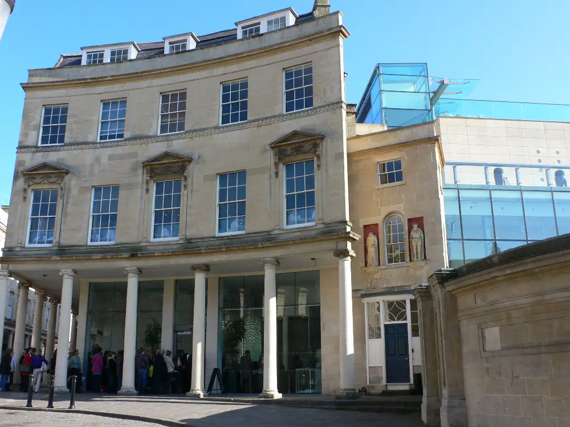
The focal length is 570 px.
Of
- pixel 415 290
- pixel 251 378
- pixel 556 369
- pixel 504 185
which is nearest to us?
pixel 556 369

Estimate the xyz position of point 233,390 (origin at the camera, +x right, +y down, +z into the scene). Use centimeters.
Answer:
(-200, 693, 2238)

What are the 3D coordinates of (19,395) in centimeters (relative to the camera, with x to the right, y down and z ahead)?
(-957, 659, 2061)

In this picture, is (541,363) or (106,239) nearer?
(541,363)

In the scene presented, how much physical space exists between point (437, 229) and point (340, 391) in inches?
268

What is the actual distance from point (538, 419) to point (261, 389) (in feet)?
46.0

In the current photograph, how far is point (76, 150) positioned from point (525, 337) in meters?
20.9

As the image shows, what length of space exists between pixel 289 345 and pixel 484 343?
11.9m

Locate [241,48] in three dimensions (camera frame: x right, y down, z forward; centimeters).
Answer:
(-184, -696, 2411)

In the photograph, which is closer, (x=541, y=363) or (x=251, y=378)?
(x=541, y=363)

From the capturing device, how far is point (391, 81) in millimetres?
35375

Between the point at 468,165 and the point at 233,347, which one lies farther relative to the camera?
the point at 468,165

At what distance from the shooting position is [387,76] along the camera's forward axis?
35500 millimetres

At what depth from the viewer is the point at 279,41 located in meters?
23.3

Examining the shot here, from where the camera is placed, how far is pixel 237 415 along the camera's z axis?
50.2 ft

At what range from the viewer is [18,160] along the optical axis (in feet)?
82.7

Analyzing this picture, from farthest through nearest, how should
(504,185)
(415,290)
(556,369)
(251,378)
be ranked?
1. (504,185)
2. (251,378)
3. (415,290)
4. (556,369)

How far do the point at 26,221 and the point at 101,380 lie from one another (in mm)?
7429

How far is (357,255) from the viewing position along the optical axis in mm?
21672

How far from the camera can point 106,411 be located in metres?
16.2

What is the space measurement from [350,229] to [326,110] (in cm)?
470

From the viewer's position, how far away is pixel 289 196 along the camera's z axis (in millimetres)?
21750

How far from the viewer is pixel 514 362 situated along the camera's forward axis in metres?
9.78
